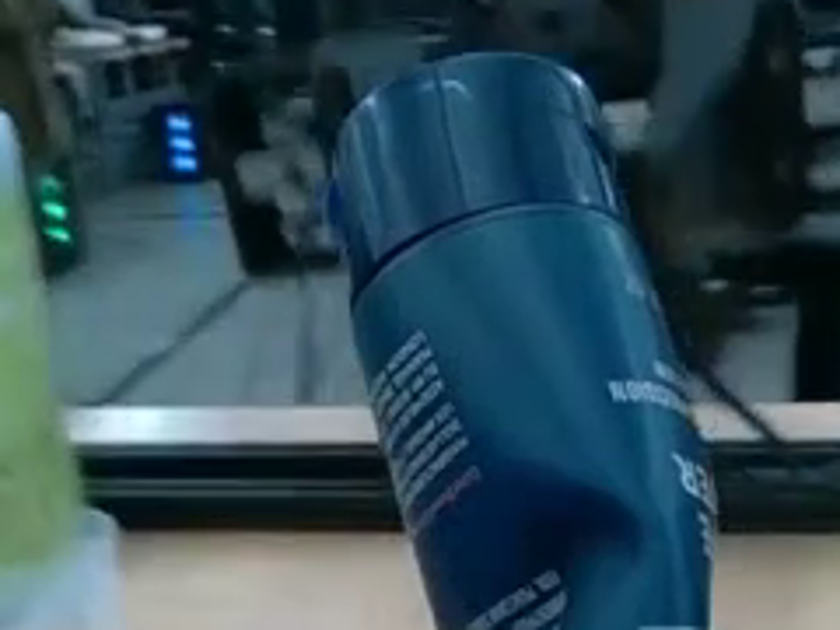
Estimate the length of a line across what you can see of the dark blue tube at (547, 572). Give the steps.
Actual span ≈ 2.6 cm
Opposite edges: (427, 596), (713, 541)
Apparent span = sqrt((713 - 427)^2 + (596 - 541)^2) = 291 px
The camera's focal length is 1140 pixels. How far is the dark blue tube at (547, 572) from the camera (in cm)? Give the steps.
Depth = focal length * actual span / apparent span = 1140 * 2.6 / 291 = 10.2 cm
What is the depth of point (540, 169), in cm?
10.6
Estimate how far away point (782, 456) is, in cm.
58.6
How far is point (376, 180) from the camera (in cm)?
11.1
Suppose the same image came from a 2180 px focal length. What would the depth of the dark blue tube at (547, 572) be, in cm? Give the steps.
Depth = focal length * actual span / apparent span = 2180 * 2.6 / 291 = 19.5 cm
